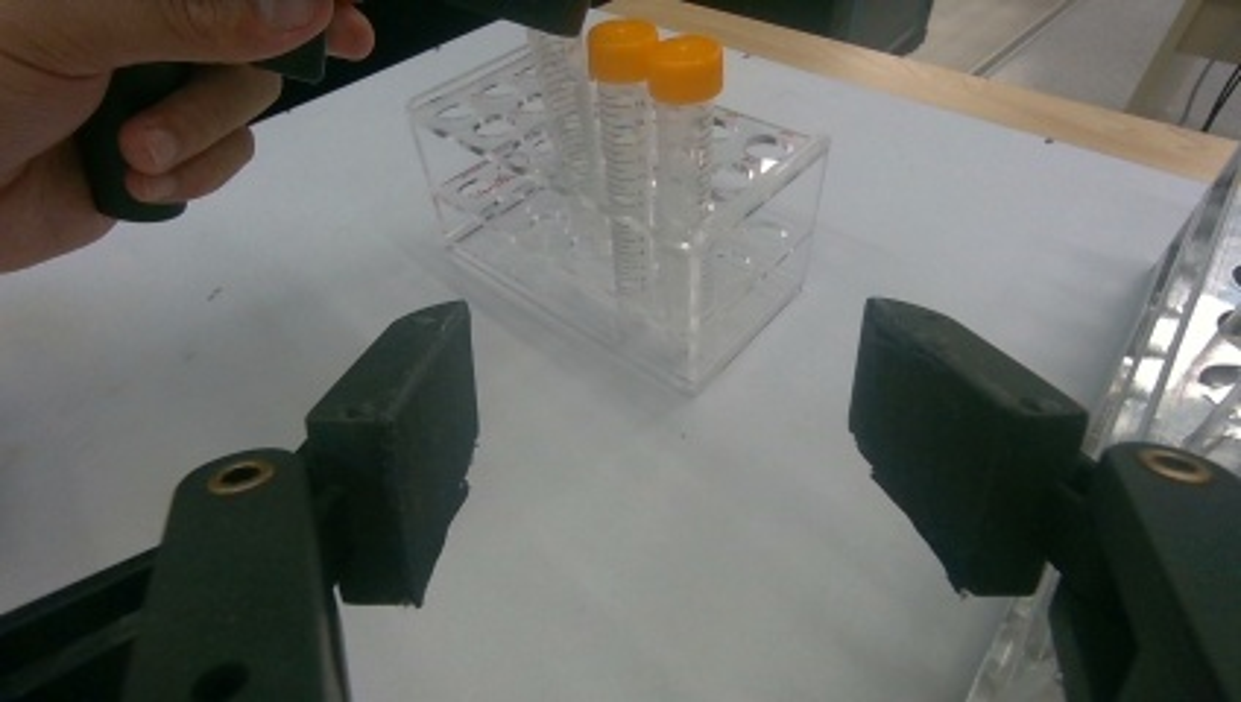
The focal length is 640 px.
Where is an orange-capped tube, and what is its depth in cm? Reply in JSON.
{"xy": [621, 39], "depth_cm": 17.7}
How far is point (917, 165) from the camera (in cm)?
34.2
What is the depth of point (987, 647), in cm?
17.8
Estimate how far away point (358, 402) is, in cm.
7.3
